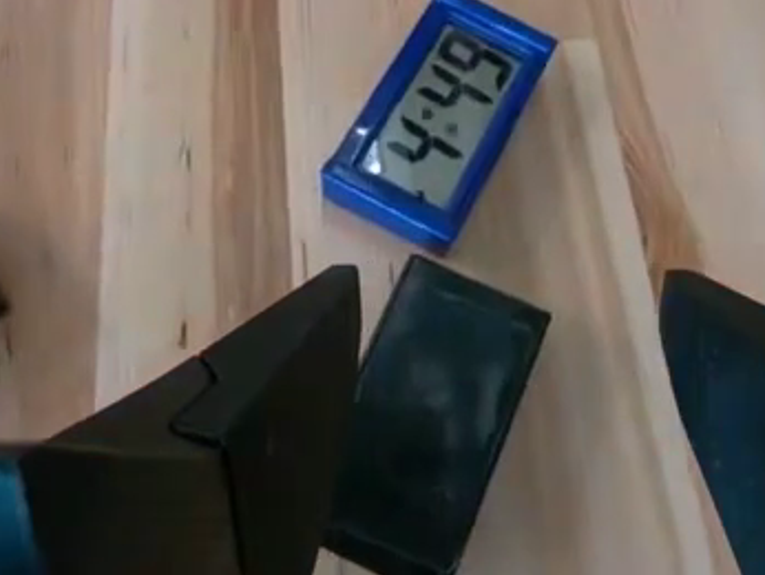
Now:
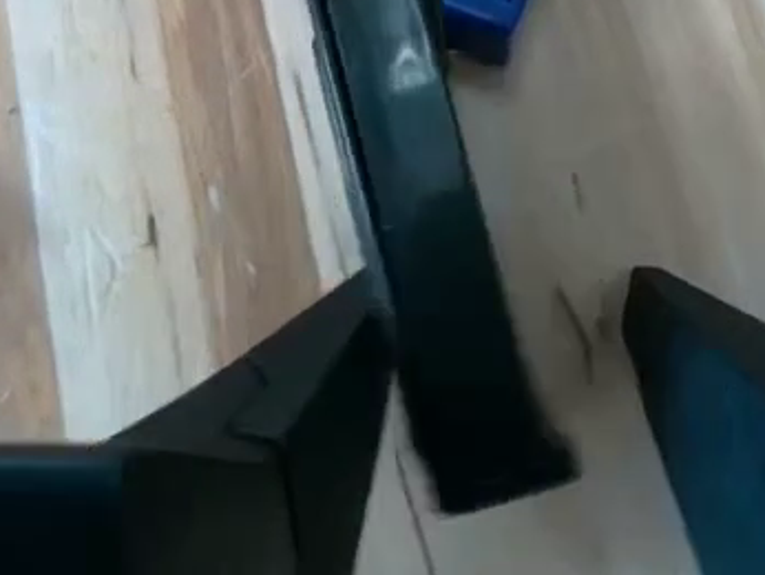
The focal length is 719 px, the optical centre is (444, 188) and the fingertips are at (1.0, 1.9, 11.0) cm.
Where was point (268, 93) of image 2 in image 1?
[282, 252]
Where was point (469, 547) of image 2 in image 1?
out of view
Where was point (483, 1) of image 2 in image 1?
[437, 222]
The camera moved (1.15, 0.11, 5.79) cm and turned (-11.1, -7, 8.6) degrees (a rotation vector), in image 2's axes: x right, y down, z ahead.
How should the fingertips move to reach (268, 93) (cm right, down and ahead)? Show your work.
Match in image 1: (282, 252)
Lens distortion: small
With the camera's turn undone = (282, 252) rotated by (11.1, 7, -8.6) degrees = (373, 129)
Disparity in x = 373 - 268 = 105 px
Pixels from centre = 373 - 444 = -71 px
Depth = (focal length * move right - pixels from centre * move ahead) / disparity = (719 * 1.15 - (-71) * 5.79) / 105 = (826.85 - (-411.09)) / 105 = 1237.94 / 105 = 11.8 cm
Right of the camera = (x - centre x) * depth / focal length = (268 - 444) * 11.8 / 719 = -2.9 cm
Down from the camera = (y - centre y) * depth / focal length = (93 - 188) * 11.8 / 719 = -1.6 cm
From the fingertips = (right, down, depth) - fingertips = (-2.9, -1.6, 11.8) - (1.0, 1.9, 11.0) = (-3.9, -3.5, 0.8) cm
Between the fingers? no
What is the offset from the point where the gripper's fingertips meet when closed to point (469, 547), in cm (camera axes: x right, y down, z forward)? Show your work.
Match in image 1: out of view, so can't triangulate
Depth ~ 10.6 cm
Right of the camera = (x - centre x) * depth / focal length = (469 - 444) * 10.6 / 719 = 0.4 cm
Down from the camera = (y - centre y) * depth / focal length = (547 - 188) * 10.6 / 719 = 5.3 cm
From the fingertips = (right, down, depth) - fingertips = (0.4, 5.3, 10.6) - (1.0, 1.9, 11.0) = (-0.6, 3.4, -0.4) cm
Between the fingers? no
